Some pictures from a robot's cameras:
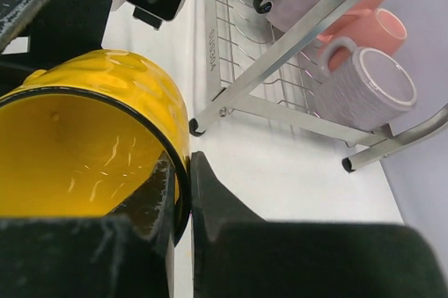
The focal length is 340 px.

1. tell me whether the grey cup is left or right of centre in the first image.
right
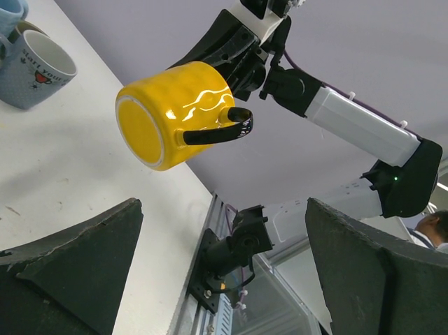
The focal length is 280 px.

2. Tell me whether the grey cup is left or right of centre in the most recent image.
left
